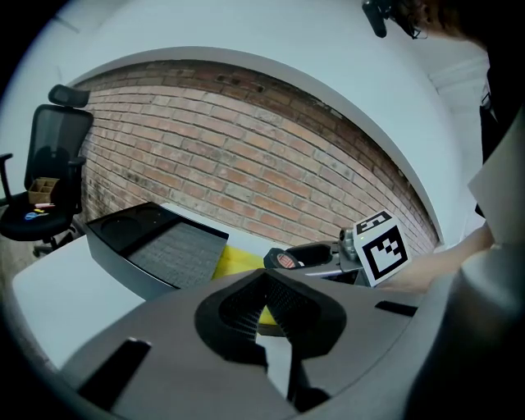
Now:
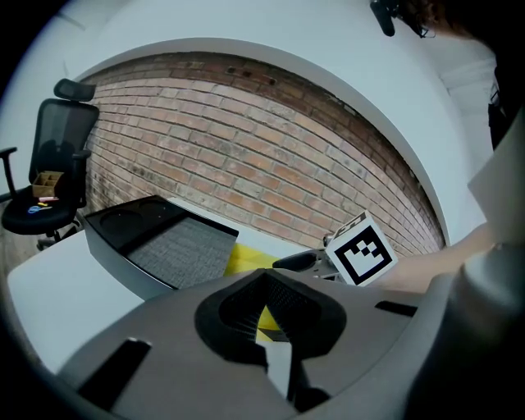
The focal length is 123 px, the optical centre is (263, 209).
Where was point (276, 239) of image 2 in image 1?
[267, 241]
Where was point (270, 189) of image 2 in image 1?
[259, 193]
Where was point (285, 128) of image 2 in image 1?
[272, 134]
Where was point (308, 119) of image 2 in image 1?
[295, 124]
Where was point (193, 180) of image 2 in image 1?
[185, 186]
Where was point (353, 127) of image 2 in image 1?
[340, 131]
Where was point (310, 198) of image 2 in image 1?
[299, 201]
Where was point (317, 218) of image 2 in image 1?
[307, 220]
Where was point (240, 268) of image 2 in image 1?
[231, 269]
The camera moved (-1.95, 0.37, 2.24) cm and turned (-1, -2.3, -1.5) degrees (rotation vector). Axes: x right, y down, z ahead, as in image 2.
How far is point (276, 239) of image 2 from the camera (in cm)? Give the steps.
Same point in image 1: (267, 241)
Lens distortion: small
Corrected for the turn = (267, 241) rotated by (1, 2.3, 1.5) degrees = (271, 239)
Parallax in x = 271 - 276 = -5 px, too small to triangulate
Depth ≈ 53.7 cm
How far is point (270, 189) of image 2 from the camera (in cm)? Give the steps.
Same point in image 1: (259, 193)
Lens distortion: small
Corrected for the turn = (259, 193) rotated by (1, 2.3, 1.5) degrees = (264, 191)
Parallax in x = 264 - 270 = -6 px, too small to triangulate
Depth ≈ 50.5 cm
